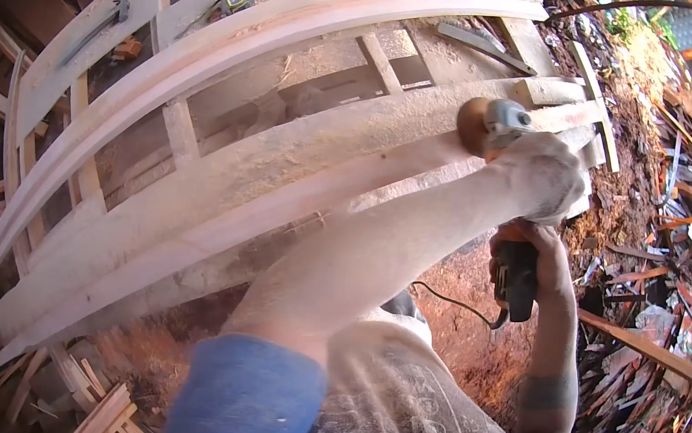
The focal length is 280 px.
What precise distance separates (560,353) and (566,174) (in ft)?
0.724

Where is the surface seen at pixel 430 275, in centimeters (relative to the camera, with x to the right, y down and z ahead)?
(43.0, 29.1, 135.0)

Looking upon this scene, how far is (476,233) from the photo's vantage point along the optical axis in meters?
0.212

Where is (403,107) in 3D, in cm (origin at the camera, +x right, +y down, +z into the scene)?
(9.7, -18.6, 44.4)

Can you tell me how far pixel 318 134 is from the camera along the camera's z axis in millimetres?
432

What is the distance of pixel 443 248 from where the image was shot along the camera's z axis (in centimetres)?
20.7

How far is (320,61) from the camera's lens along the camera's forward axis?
1245 millimetres

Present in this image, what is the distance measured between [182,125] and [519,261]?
59.7 centimetres

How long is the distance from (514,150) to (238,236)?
316 millimetres

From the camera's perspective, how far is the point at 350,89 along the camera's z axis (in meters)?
0.745

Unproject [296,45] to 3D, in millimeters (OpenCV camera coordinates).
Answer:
(-92, -333, 464)

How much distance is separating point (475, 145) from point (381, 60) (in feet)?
0.911

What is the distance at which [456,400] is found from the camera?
0.224m

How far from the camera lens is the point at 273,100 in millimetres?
786

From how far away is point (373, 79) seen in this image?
724 mm

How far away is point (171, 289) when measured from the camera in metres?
0.412
